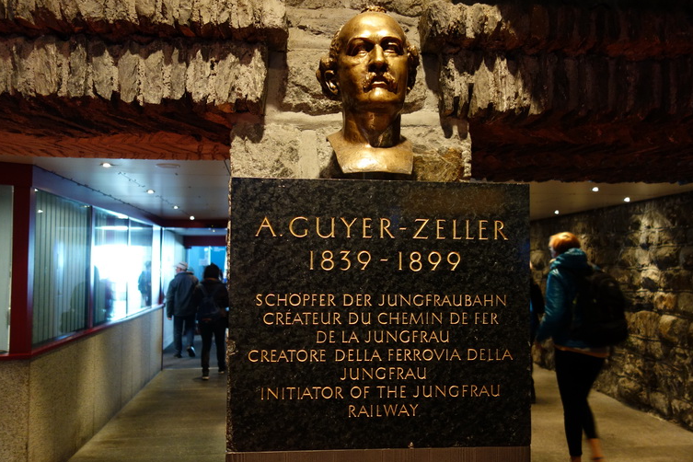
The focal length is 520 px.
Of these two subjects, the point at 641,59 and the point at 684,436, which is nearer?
the point at 641,59

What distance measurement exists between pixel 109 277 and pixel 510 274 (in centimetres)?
452

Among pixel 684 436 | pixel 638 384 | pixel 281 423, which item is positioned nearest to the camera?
pixel 281 423

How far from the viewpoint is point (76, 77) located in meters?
1.46

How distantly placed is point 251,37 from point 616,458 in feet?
11.8

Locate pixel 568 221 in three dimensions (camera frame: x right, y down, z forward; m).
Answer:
(2.65, -0.11, 6.16)

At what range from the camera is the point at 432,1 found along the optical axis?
1.66 meters

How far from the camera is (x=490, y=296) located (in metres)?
1.29

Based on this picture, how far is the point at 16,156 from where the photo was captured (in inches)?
120

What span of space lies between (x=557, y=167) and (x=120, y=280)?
177 inches

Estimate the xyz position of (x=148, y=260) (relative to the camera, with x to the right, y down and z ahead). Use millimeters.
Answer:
(-2494, 378, 6561)

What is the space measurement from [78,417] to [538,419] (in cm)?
364

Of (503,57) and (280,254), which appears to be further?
(503,57)

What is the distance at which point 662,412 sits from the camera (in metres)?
4.41

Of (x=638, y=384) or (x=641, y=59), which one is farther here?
(x=638, y=384)

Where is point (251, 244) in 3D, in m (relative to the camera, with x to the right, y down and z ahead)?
(-0.23, 0.03, 1.25)

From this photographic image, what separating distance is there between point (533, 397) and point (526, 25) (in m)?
4.12

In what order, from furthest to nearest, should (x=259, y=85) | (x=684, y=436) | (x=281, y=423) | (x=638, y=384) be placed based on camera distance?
(x=638, y=384), (x=684, y=436), (x=259, y=85), (x=281, y=423)

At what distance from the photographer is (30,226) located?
10.7 ft

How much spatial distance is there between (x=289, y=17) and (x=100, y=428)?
3981 millimetres

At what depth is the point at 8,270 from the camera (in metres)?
3.22

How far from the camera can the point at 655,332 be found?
453 cm

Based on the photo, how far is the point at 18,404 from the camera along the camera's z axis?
121 inches
